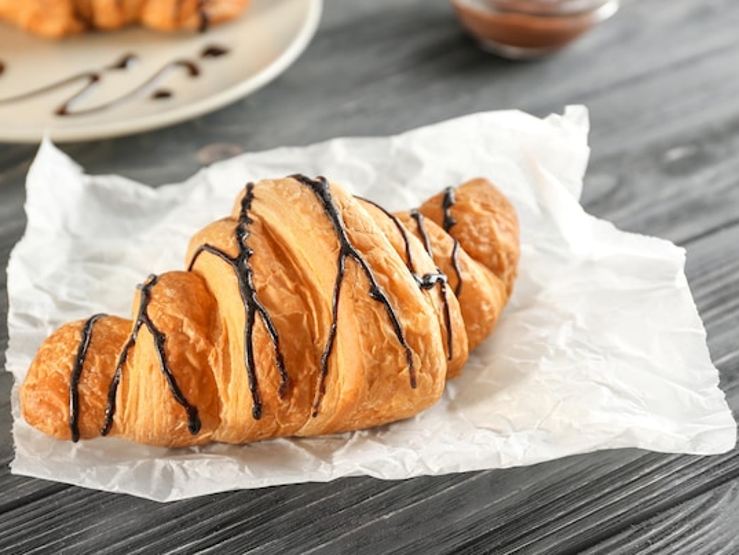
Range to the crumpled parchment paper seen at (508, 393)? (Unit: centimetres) ~49.6 centimetres.
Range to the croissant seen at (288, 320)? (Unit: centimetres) ~46.8 centimetres.
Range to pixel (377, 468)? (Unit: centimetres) ~47.4 centimetres.
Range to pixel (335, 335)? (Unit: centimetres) ~46.5 centimetres.
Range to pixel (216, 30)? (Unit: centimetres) ~68.0 centimetres.
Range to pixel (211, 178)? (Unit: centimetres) ~57.9 centimetres.
